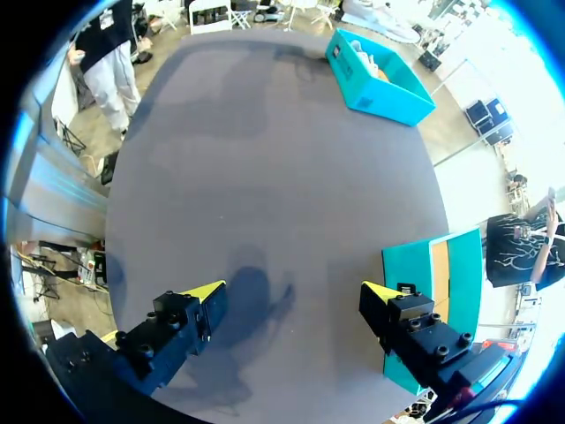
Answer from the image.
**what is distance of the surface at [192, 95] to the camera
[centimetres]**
Depth: 37.2cm.

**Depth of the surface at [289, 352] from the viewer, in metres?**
It's 0.302m away.

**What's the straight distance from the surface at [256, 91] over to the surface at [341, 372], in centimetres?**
About 74.1cm.

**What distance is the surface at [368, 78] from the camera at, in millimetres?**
Approximately 349mm.

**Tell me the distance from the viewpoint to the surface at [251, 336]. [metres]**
I'd say 0.295m.

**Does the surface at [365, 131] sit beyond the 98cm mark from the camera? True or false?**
false

